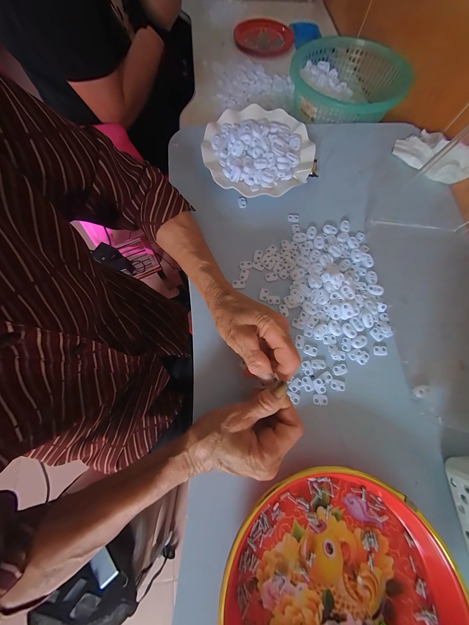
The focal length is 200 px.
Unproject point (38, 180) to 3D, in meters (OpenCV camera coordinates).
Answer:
(-0.172, -0.116, 0.178)

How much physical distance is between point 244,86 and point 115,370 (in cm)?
72.1

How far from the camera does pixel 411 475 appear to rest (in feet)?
0.77

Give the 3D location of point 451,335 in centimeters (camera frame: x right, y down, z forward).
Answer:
(31.0, 3.2, 29.0)

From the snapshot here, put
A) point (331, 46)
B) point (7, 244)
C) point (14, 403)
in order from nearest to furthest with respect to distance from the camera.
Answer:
point (7, 244)
point (14, 403)
point (331, 46)

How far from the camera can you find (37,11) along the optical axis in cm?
37.0

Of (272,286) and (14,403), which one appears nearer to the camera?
(14,403)

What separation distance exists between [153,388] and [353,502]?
12.32 inches

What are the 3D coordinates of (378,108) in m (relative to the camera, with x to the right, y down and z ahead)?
(0.264, -0.375, 0.373)

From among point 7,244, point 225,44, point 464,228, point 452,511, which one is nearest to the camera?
point 7,244

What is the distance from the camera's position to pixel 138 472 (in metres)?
0.20

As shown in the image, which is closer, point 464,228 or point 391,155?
point 464,228

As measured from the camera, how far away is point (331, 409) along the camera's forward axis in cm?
25.4

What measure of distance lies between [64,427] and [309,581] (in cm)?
32.1

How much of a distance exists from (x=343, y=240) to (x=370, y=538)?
1.193 ft

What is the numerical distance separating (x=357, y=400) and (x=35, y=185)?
0.41 meters

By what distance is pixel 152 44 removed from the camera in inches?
19.83

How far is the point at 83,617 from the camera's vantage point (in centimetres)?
43.0

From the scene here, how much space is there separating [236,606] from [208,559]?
0.04 metres

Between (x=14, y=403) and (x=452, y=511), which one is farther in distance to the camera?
(x=452, y=511)

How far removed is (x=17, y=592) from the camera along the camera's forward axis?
16.3 cm

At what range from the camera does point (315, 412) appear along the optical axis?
254 millimetres

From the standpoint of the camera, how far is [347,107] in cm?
37.4
